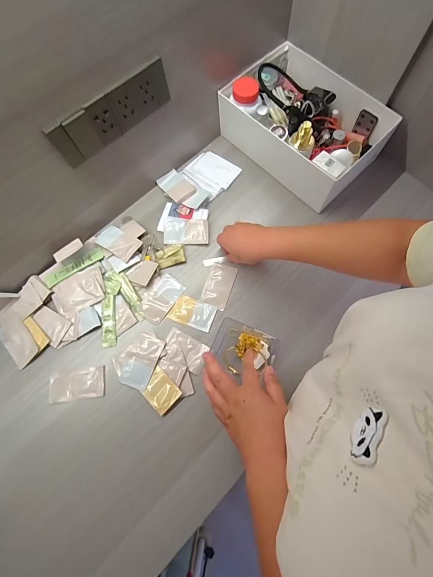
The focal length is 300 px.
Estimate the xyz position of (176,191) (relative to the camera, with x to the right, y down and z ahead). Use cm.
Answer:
(-8.0, -20.3, 61.1)

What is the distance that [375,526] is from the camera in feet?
0.63

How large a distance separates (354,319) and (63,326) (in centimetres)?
49.2

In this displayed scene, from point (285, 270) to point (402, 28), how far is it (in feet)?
1.63

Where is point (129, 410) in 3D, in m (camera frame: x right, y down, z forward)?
(-0.142, 0.198, 0.526)

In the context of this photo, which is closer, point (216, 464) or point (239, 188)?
point (216, 464)

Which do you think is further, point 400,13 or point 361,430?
point 400,13

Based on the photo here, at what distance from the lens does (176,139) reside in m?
0.62

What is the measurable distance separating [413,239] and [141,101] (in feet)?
1.43

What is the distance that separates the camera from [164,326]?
0.56 metres

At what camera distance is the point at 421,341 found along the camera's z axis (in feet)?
0.69

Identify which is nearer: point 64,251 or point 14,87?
point 14,87

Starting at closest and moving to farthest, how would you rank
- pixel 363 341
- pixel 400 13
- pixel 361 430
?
1. pixel 361 430
2. pixel 363 341
3. pixel 400 13

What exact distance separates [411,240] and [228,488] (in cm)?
43.8

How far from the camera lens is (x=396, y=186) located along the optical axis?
618 mm

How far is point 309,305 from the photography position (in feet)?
1.81

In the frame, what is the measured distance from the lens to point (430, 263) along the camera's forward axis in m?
0.31

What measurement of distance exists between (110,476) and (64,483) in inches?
2.84

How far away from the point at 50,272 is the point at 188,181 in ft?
1.04

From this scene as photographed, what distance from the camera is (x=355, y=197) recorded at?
603 mm

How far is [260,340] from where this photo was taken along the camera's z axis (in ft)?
1.69

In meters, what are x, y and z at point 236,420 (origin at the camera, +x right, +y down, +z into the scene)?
(0.029, 0.172, 0.410)

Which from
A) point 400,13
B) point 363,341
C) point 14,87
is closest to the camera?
point 363,341
